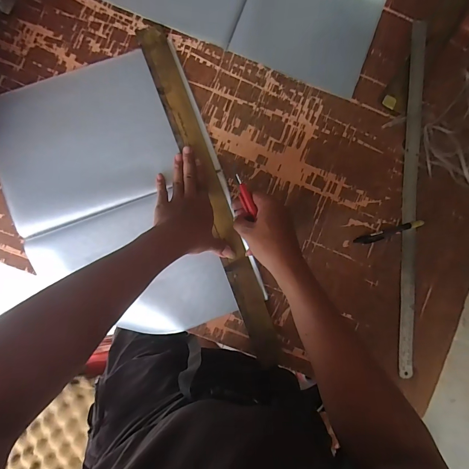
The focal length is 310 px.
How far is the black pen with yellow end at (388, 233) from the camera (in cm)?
54.3
